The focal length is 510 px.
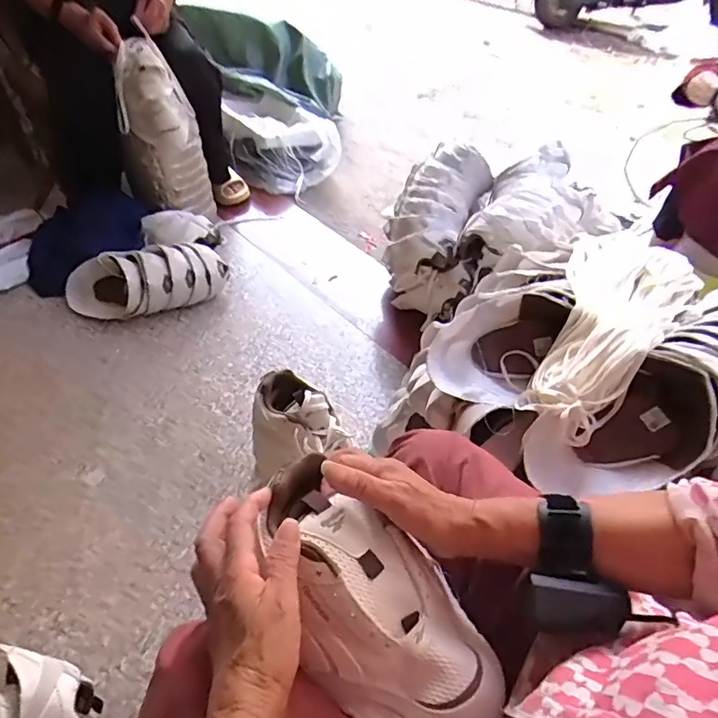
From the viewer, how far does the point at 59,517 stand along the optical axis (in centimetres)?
88.0

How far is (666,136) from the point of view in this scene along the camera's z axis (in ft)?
5.671

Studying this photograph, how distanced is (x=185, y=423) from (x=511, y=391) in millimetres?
638

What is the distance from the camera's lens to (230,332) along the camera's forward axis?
1.212 meters

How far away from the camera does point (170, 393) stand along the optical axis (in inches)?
42.07

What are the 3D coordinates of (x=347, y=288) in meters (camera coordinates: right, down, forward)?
(-0.033, -0.206, 1.490)

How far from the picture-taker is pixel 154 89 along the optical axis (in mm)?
1152

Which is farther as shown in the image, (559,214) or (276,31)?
(276,31)

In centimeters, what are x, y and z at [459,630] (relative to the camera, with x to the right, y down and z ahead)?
(7.9, 21.3, 40.0)

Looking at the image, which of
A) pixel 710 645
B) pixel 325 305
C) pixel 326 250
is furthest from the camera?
pixel 326 250

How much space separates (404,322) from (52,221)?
98.9cm

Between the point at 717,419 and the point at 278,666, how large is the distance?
58.1 centimetres

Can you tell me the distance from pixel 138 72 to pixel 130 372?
2.198ft

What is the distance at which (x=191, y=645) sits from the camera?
0.368 meters

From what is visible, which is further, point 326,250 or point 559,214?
point 326,250

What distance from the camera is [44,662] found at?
25.15 inches

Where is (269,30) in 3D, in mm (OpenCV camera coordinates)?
(-327, -1198, 1859)

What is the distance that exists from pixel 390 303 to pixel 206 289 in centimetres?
45.0

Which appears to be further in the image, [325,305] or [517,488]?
[325,305]

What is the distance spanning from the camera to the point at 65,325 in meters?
1.184

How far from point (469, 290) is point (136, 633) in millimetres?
913

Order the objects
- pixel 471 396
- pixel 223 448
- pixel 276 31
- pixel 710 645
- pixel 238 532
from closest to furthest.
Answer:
pixel 710 645 → pixel 238 532 → pixel 471 396 → pixel 223 448 → pixel 276 31

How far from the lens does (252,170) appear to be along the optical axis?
1.653 meters
